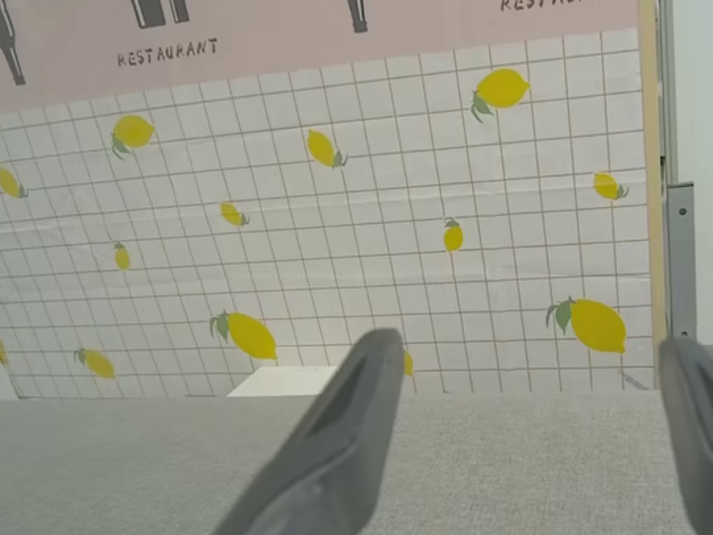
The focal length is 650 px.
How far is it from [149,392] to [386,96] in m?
0.733

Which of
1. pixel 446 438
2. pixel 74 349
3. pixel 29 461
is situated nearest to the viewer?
pixel 446 438

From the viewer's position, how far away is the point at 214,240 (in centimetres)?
113.5

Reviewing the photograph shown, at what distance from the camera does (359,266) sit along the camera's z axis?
1.048 meters

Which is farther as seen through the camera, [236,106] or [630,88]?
[236,106]

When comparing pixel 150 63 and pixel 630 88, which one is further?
pixel 150 63

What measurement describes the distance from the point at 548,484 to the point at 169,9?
91.2cm

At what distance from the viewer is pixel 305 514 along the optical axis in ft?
0.275

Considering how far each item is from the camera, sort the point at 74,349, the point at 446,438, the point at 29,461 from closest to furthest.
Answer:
the point at 446,438 → the point at 29,461 → the point at 74,349

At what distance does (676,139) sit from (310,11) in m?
0.580

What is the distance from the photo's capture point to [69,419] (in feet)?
1.983

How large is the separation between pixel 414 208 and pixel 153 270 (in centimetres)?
48.6

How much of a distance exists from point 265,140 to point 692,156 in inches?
26.10

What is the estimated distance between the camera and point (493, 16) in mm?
849

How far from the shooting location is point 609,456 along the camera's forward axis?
36.9 centimetres

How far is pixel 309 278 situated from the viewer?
109.1 centimetres

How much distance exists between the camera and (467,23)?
2.839ft

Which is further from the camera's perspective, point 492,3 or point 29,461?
point 492,3

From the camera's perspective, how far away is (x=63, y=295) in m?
1.306

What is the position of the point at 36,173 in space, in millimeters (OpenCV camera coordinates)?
(-518, -155, 1227)

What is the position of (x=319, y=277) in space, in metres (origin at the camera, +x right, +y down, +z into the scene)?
(-0.053, 0.016, 1.081)

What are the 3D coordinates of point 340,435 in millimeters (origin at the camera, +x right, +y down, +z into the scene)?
(-2, 24, 94)

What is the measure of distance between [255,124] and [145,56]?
0.192m
